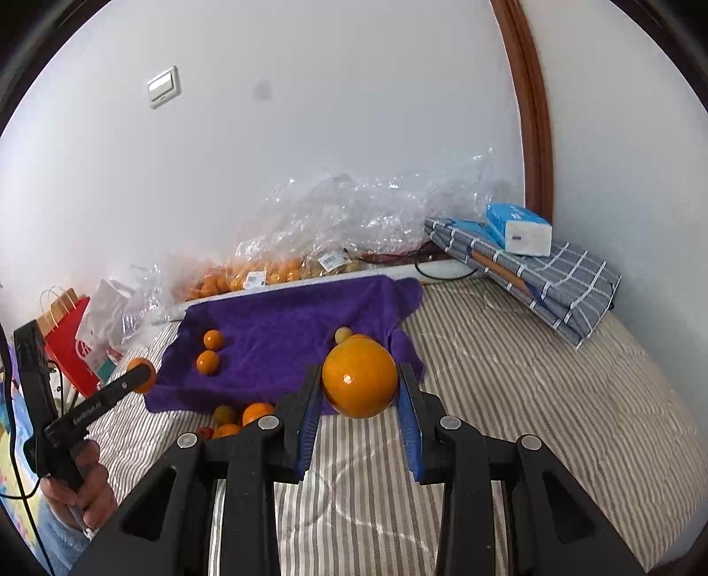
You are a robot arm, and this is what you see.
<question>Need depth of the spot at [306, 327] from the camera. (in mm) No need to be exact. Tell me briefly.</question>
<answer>I'd say 384 millimetres.</answer>
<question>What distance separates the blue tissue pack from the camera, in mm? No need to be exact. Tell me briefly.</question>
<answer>I'd say 368 millimetres.</answer>
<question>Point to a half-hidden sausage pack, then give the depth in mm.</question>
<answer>I can't answer that: there isn't a half-hidden sausage pack in the photo.</answer>
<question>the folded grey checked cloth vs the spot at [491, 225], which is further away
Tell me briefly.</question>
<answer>The more distant is the spot at [491, 225].</answer>
